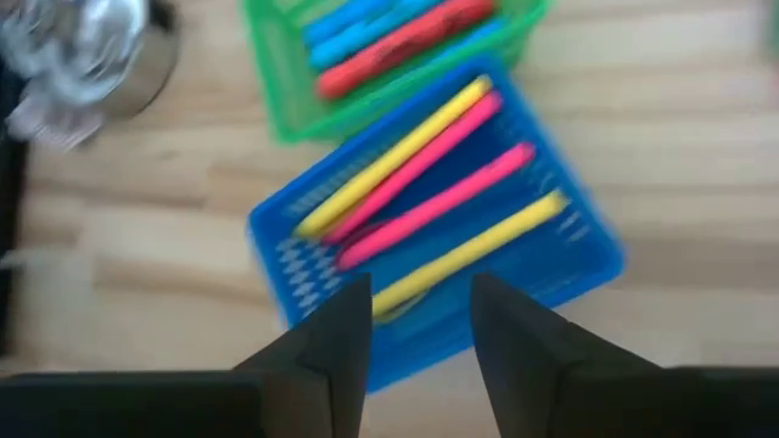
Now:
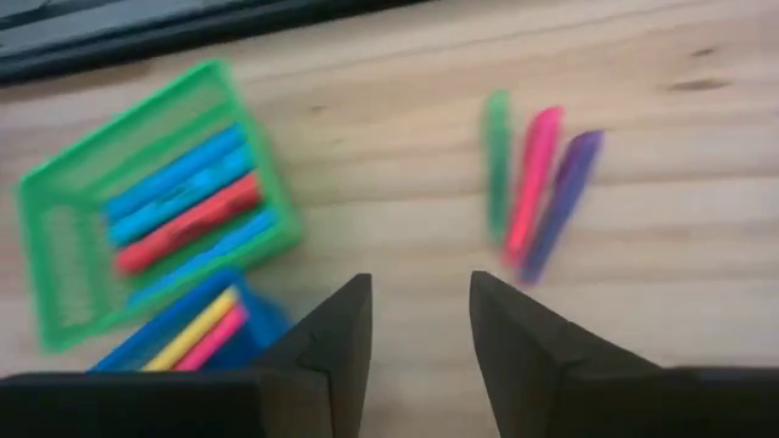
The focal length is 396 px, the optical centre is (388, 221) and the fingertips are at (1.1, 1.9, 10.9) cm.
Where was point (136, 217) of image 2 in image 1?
[342, 38]
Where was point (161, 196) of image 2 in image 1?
[370, 14]
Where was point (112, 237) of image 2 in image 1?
[314, 62]
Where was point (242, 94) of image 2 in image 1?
out of view
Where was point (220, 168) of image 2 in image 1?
out of view
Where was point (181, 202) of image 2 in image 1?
[391, 21]
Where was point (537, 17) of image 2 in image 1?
out of view
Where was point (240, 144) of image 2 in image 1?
out of view
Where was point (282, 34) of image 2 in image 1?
out of view
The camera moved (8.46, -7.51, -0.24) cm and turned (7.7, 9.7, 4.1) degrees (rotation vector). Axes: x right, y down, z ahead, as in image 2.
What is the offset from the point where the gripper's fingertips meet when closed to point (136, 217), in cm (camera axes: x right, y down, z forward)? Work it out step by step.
In image 1: (342, 38)
Lens distortion: small
Without the rotation = (342, 38) rotated by (-7.7, -9.7, -4.1) degrees = (265, 100)
Shift in x = 265 − 136 = 129 px
Pixels from centre = 265 − 388 = -123 px
Depth = (focal length × move right − pixels from centre × move ahead) ÷ shift = (396 × 8.46 − (-123) × (-0.24)) ÷ 129 = (3350.16 − 29.52) ÷ 129 = 3320.64 ÷ 129 = 25.7 cm
Right of the camera ≈ -16.6 cm
Down from the camera ≈ -0.3 cm
From the fingertips = (right, down, depth) − fingertips = (-16.6, -0.3, 25.7) − (1.1, 1.9, 10.9) = (-17.7, -2.2, 14.8) cm
Between the fingers? no
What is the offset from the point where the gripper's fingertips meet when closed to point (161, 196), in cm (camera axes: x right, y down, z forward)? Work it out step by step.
In image 1: (370, 14)
Lens distortion: small
Without the rotation = (370, 14) rotated by (-7.7, -9.7, -4.1) degrees = (292, 78)
Shift in x = 292 − 161 = 131 px
Pixels from centre = 292 − 388 = -96 px
Depth = (focal length × move right − pixels from centre × move ahead) ÷ shift = (396 × 8.46 − (-96) × (-0.24)) ÷ 131 = (3350.16 − 23.04) ÷ 131 = 3327.12 ÷ 131 = 25.4 cm
Right of the camera ≈ -14.8 cm
Down from the camera ≈ -1.6 cm
From the fingertips = (right, down, depth) − fingertips = (-14.8, -1.6, 25.4) − (1.1, 1.9, 10.9) = (-15.9, -3.5, 14.5) cm
Between the fingers? no
